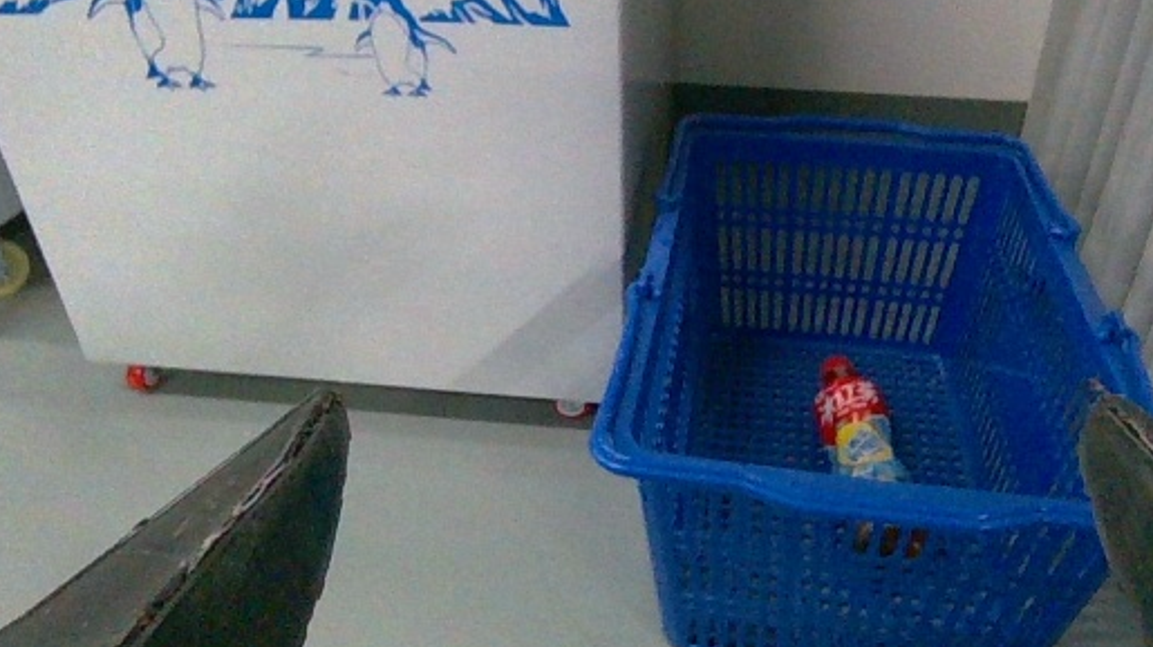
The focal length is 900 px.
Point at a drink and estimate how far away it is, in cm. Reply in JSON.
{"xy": [858, 419], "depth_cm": 77.3}
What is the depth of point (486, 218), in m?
0.69
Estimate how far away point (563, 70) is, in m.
0.62
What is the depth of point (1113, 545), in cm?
9.4
